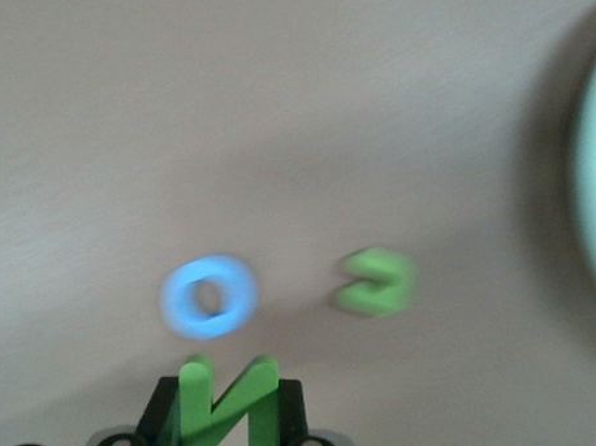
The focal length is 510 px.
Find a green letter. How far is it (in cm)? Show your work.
Pixel: (208, 421)
Edge pixels: (181, 407), (277, 407)
Size in the image = 277 − 181 = 96 px
True size ≈ 2.8 cm
Distance from the camera = focal length × true size ÷ size in the image = 510 × 2.8 ÷ 96 = 14.9 cm
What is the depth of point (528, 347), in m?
0.215
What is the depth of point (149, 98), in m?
0.201
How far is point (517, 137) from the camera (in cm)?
21.1
